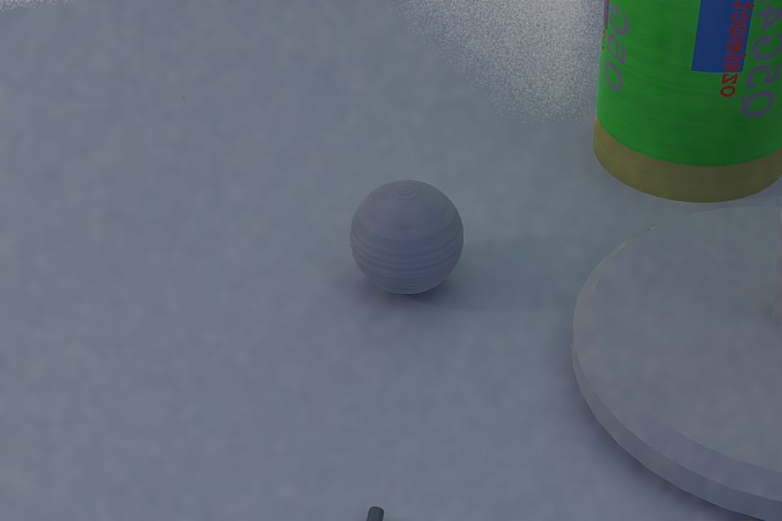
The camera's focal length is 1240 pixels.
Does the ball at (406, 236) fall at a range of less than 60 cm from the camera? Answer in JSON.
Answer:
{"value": true}
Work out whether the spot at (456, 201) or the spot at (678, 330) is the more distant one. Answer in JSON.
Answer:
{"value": "spot at (456, 201)"}
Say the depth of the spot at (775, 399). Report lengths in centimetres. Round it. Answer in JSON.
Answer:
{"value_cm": 33}
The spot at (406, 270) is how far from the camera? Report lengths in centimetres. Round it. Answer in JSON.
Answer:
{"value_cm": 37}
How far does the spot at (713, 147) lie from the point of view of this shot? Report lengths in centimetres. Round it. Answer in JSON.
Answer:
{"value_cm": 41}
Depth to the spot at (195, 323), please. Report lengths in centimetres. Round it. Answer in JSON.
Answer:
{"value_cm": 38}
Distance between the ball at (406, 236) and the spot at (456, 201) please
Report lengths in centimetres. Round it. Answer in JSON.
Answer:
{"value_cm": 7}
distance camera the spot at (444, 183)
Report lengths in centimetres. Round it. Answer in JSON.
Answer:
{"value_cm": 44}
